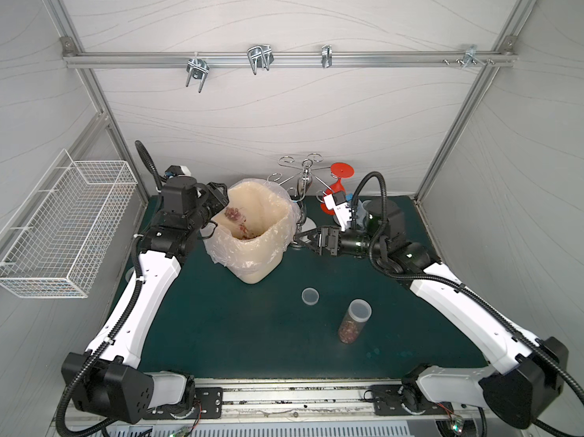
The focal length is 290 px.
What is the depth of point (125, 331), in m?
0.420
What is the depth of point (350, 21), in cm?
76.7
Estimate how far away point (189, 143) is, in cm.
105.0
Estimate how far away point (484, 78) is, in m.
0.873
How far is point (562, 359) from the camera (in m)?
0.409
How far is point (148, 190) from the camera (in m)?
1.233
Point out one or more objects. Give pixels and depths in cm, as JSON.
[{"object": "jar with flowers right side", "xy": [359, 310], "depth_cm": 74.1}, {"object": "clear plastic jar lid", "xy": [310, 296], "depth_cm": 94.7}, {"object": "aluminium top rail", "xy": [253, 60], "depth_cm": 77.7}, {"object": "white wire basket", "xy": [57, 242], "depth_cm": 69.9}, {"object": "metal hook right end", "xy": [471, 53], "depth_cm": 78.0}, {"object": "aluminium base rail", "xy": [370, 400], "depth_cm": 75.1}]
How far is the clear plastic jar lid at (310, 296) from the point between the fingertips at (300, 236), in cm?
32.8
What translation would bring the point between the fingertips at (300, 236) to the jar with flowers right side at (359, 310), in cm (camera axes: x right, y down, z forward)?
15.6, 19.3, 4.2
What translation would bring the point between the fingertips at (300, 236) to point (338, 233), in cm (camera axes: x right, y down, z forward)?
7.6, -0.9, -7.5
